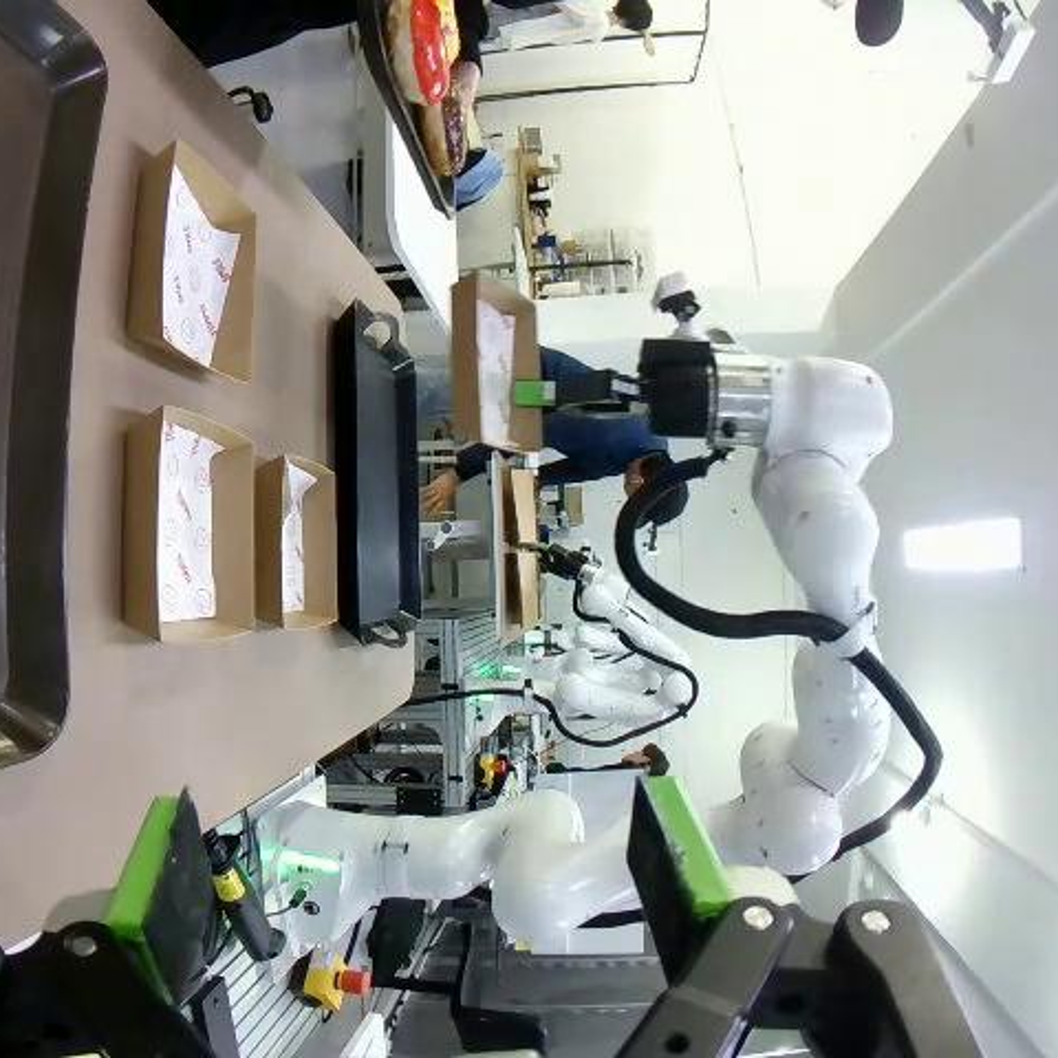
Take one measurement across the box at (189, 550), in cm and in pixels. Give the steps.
Physical span: about 15.7 cm
Edges: (189, 413), (189, 640)
Apparent span = 640 - 413 = 227 px
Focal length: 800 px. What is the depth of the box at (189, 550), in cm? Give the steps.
Depth = focal length * physical span / apparent span = 800 * 15.7 / 227 = 55.3 cm
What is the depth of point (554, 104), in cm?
466.6
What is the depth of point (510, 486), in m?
2.65
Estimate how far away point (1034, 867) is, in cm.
192.5
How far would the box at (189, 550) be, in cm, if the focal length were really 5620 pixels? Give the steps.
Depth = focal length * physical span / apparent span = 5620 * 15.7 / 227 = 388.7 cm
